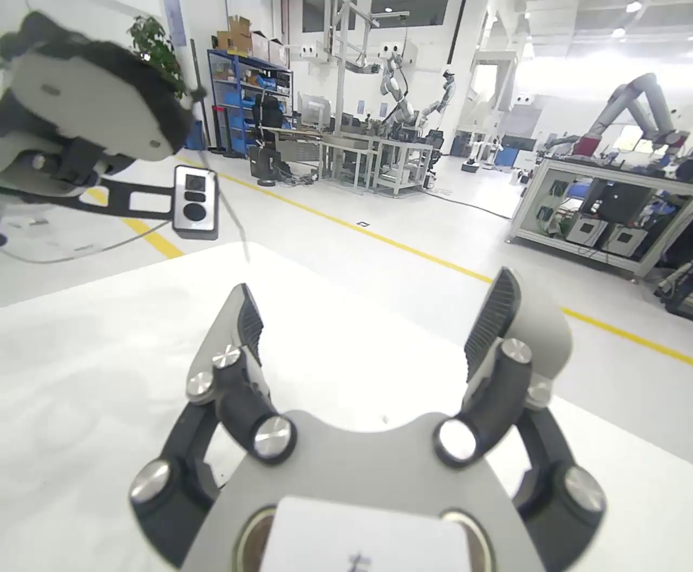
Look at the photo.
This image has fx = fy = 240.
- Work out whether the spot at x=564, y=186 or the spot at x=246, y=195 is the more distant one.
- the spot at x=246, y=195
- Work out how far the spot at x=557, y=254 is from the spot at x=626, y=421. [metres] A rough figure will do.
- 2.0 m
- Which is closer to the camera if you compare the spot at x=509, y=12 and the spot at x=379, y=158?
- the spot at x=379, y=158
- Need depth of the spot at x=557, y=254 from the camera. [metres] A rough figure will do.
- 2.7 m
- The spot at x=626, y=421 or the spot at x=335, y=169: which one is nearer the camera?
- the spot at x=626, y=421
- What's the distance between the spot at x=509, y=12 and the spot at x=379, y=158, in metres? A rough figure will do.
- 4.5 m
